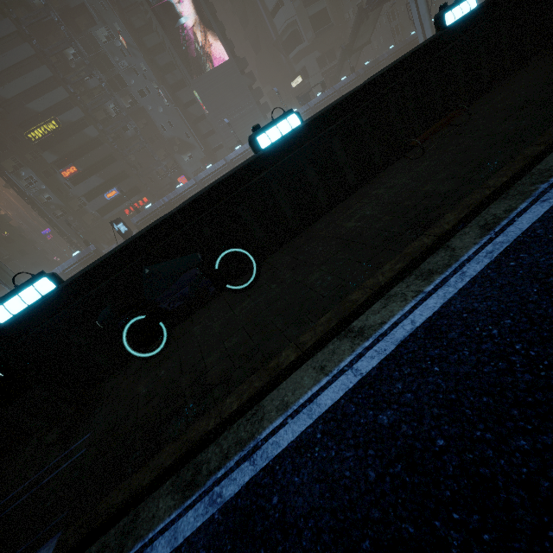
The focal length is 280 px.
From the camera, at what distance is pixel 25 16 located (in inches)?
1561

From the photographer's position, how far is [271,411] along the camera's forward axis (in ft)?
9.89

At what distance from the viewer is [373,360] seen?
2.86 metres

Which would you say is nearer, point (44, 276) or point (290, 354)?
point (290, 354)

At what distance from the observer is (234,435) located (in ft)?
9.93

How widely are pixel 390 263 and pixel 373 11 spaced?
63142mm

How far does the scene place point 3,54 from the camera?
39.0m

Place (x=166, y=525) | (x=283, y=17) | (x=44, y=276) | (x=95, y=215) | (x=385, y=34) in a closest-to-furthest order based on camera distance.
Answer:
(x=166, y=525) < (x=44, y=276) < (x=95, y=215) < (x=283, y=17) < (x=385, y=34)

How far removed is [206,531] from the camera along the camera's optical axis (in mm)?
2373

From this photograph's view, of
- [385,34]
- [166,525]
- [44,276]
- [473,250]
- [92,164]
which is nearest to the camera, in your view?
[166,525]

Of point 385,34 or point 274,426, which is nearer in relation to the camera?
point 274,426

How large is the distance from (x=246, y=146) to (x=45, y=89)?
102ft

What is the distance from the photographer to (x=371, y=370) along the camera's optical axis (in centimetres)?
278

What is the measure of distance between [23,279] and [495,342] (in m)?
64.6

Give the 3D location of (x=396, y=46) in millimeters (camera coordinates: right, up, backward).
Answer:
(22452, 43202, -51875)

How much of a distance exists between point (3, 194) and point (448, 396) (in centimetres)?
9916

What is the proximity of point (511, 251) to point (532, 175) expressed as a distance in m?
1.78

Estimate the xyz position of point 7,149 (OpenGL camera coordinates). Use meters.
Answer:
(-41.64, 19.72, -42.78)

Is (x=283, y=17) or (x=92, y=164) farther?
(x=283, y=17)

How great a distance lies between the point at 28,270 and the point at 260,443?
66.7m

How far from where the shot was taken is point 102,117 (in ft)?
155

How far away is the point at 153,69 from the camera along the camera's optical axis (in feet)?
174

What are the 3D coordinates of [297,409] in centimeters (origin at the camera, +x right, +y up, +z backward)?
(22, -138, -286)
